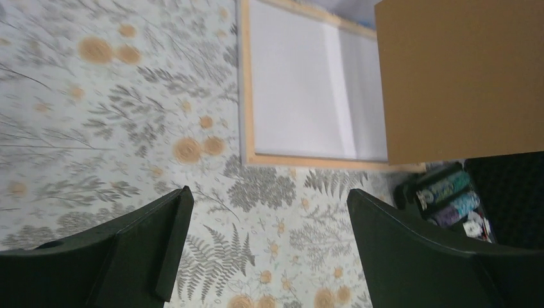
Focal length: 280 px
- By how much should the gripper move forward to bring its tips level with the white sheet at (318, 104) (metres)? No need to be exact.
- 0.34 m
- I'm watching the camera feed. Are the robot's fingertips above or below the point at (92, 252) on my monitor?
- above
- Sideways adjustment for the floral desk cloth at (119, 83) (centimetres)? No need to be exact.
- left 21 cm
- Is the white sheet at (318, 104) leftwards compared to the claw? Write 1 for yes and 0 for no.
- 0
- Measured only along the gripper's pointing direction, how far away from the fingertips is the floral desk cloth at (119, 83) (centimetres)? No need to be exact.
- 24 cm
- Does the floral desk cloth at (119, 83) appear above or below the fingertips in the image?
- above
